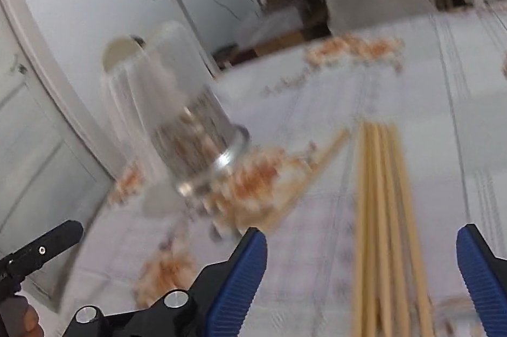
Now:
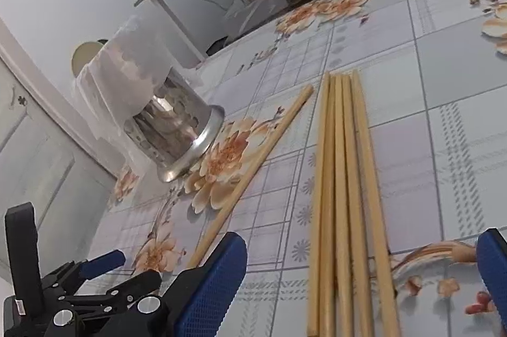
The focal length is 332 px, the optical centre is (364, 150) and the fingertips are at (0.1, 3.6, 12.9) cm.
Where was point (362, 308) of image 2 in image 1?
out of view
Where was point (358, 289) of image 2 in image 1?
[400, 328]
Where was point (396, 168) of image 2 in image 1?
[434, 224]
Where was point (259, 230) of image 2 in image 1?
[295, 264]
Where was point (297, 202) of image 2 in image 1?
[335, 243]
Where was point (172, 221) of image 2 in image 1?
[190, 237]
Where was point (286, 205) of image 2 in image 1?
[323, 244]
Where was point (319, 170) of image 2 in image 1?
[360, 215]
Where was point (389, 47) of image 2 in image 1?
[425, 105]
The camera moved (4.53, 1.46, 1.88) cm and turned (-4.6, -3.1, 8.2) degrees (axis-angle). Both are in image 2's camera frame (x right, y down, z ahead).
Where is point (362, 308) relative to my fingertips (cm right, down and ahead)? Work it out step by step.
Match in image 1: out of view, so can't triangulate
Depth by eye ~ 14.1 cm
Right of the camera ~ -0.1 cm
Down from the camera ~ 7.3 cm
Offset = (right, down, depth) - fingertips = (-0.1, 7.3, 14.1) - (0.1, 3.6, 12.9) = (-0.2, 3.7, 1.2) cm
Is that point where the fingertips would close? no
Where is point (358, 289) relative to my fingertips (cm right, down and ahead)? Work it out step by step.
Match in image 1: (400, 328)
Lens distortion: too large to triangulate
Depth by eye ~ 14.8 cm
Right of the camera ~ -0.3 cm
Down from the camera ~ 6.7 cm
Offset = (right, down, depth) - fingertips = (-0.3, 6.7, 14.8) - (0.1, 3.6, 12.9) = (-0.4, 3.1, 1.9) cm
Is that point where the fingertips would close? no
